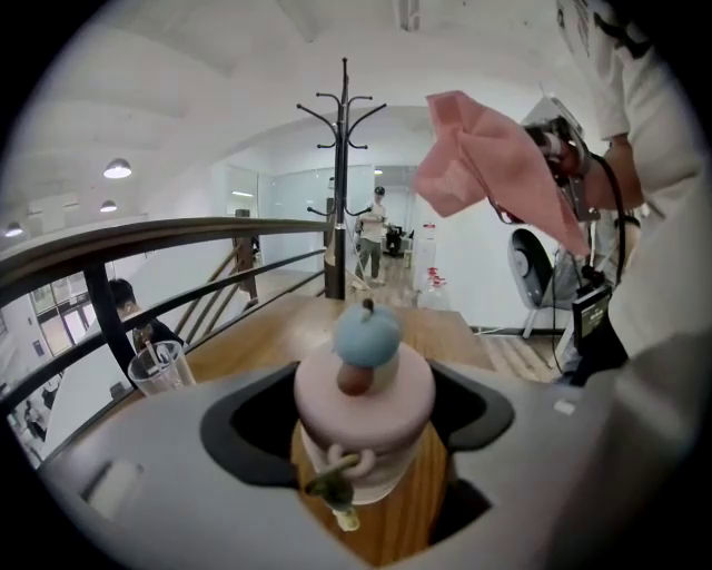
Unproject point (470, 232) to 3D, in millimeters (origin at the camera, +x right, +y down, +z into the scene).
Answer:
(1009, -472, 1326)

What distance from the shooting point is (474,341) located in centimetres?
33.6

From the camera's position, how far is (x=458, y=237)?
1.49m

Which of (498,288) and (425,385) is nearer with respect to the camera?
(425,385)

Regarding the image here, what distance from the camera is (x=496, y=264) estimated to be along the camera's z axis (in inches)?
53.11

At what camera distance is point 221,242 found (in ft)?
5.84

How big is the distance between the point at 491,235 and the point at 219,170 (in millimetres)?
4143

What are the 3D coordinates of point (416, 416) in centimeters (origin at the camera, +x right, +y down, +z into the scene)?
(2.7, 6.2, 6.3)

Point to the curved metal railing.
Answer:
(167, 236)

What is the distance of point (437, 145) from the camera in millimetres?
118

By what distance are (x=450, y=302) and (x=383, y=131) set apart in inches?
133.95

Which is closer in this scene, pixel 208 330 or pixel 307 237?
pixel 208 330

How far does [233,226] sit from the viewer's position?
514 millimetres

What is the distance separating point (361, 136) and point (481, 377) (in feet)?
13.32

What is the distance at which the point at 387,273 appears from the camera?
3.88 meters

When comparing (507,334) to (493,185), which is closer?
(493,185)

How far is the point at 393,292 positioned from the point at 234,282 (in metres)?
2.46

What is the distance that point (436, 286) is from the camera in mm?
1609
